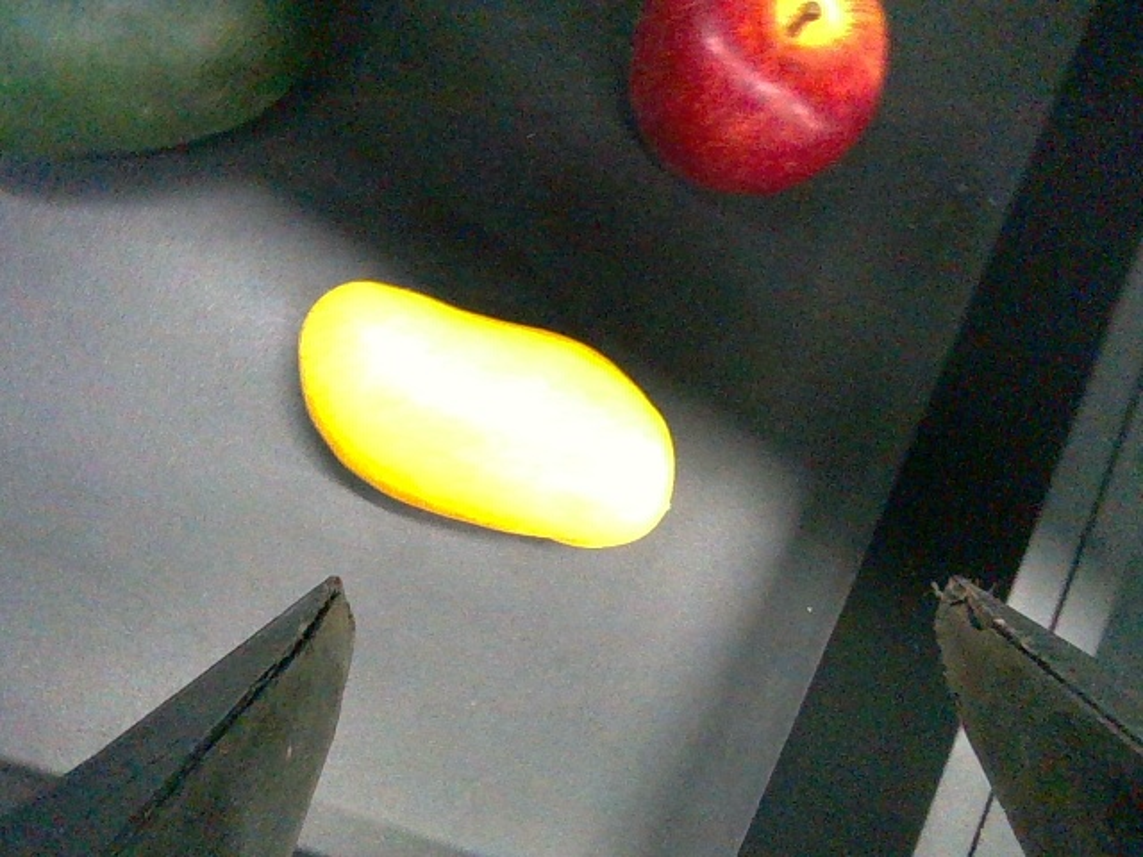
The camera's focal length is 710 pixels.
Q1. Figure out the length of the yellow-orange mango @ (484, 416). Use a full sentence.
A1. Lengthwise, the yellow-orange mango @ (484, 416) comes in at around 113 millimetres.

Q2. Judging by the image, how wide do you think the yellow-orange mango @ (484, 416) is? Use a full sentence.
A2. In reality, the yellow-orange mango @ (484, 416) is 59 millimetres wide.

Q3. Looking at this photo, is the dark-green fruit @ (125, 61) or the red apple @ (759, 81) farther from where the picture was taken? Use a full sentence.
A3. When the dark-green fruit @ (125, 61) and the red apple @ (759, 81) are compared by camera distance, the farther is the red apple.

